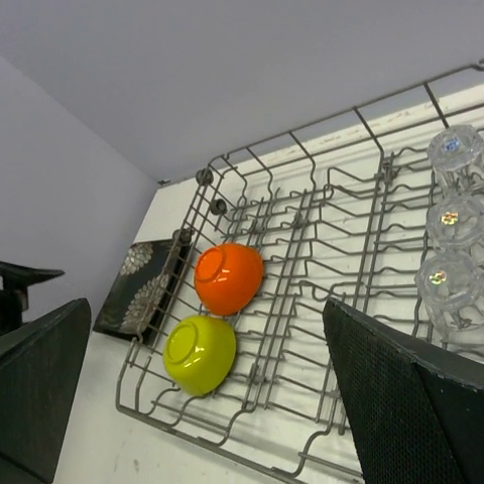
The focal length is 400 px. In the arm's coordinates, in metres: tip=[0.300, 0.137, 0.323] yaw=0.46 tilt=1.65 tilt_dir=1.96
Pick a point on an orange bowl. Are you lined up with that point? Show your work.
Orange bowl: pixel (230, 271)
Spot straight below the gripper: (468, 479)
Gap right in the picture: about -0.173 m
Gap up in the picture: about 0.281 m
Picture right, in the arm's axes = (cos(yaw), sin(yaw)) = (cos(0.46), sin(0.46)) = (0.896, 0.444)
Picture up, in the arm's axes = (-sin(yaw), cos(yaw)) = (-0.444, 0.896)
Move = gap right * picture right + gap up * picture up = -0.173 * (0.896, 0.444) + 0.281 * (-0.444, 0.896) = (-0.280, 0.175) m
Goal = tip + move = (0.300, 0.137) + (-0.280, 0.175) = (0.020, 0.312) m
Length of the move = sqrt((-0.280)^2 + 0.175^2) = 0.330 m
Lined up (within 0.02 m)? 0.330 >= 0.02, so no
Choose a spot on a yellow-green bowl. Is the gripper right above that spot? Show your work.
Yellow-green bowl: pixel (201, 345)
Spot straight below the gripper: (468, 479)
Gap right in the picture: about -0.229 m
Gap up in the picture: about 0.187 m
Picture right, in the arm's axes = (cos(yaw), sin(yaw)) = (cos(0.46), sin(0.46)) = (0.896, 0.444)
Picture up, in the arm's axes = (-sin(yaw), cos(yaw)) = (-0.444, 0.896)
Move = gap right * picture right + gap up * picture up = -0.229 * (0.896, 0.444) + 0.187 * (-0.444, 0.896) = (-0.288, 0.066) m
Goal = tip + move = (0.300, 0.137) + (-0.288, 0.066) = (0.012, 0.203) m
Length of the move = sqrt((-0.288)^2 + 0.066^2) = 0.295 m
Lined up (within 0.02 m)? 0.295 >= 0.02, so no
